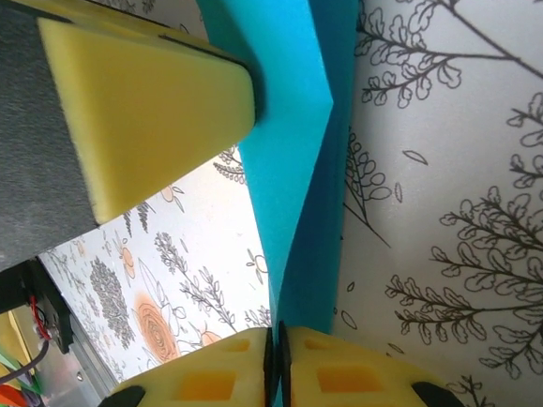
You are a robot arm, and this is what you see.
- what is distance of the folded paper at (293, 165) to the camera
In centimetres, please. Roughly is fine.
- About 8 centimetres.
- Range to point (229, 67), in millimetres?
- Approximately 74 millimetres.
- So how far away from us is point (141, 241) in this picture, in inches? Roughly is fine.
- It's roughly 7 inches from the lens.
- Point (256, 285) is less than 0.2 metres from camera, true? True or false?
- True
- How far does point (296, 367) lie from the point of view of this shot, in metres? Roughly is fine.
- Point (296, 367) sits about 0.07 metres away.
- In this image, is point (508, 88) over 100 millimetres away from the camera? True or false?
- False
